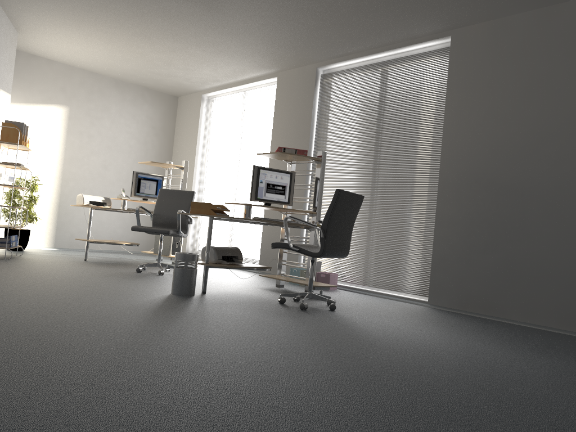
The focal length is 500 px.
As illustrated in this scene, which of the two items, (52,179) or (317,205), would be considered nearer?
(317,205)

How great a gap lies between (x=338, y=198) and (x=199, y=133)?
5.29m

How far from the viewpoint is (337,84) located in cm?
663

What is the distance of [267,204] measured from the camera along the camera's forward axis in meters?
5.42

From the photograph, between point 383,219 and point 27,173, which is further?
point 27,173

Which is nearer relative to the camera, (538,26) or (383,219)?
(538,26)

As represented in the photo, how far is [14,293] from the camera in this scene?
3661mm

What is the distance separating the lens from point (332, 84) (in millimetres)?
6691

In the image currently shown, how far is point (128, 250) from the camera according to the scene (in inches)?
351

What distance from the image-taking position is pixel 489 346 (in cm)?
340

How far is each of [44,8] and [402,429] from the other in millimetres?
6171

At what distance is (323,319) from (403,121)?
293 cm

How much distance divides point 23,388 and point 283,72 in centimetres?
624

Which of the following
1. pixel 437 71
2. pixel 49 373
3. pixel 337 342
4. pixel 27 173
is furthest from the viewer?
pixel 27 173

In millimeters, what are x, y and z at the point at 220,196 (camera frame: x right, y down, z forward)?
(-1117, -322, 8286)

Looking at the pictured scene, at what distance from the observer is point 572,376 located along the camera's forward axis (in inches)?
109

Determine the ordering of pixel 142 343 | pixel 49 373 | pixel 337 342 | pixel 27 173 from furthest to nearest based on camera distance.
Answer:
pixel 27 173 > pixel 337 342 > pixel 142 343 > pixel 49 373

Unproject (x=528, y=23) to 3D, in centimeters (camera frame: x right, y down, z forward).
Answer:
(232, -185, 481)

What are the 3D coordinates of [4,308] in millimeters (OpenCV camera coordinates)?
(-1772, 578, 3114)

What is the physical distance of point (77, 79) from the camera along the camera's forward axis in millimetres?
8169

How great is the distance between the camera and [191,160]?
893cm

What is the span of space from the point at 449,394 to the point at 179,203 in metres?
4.69

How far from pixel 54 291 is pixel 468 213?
3.90 meters
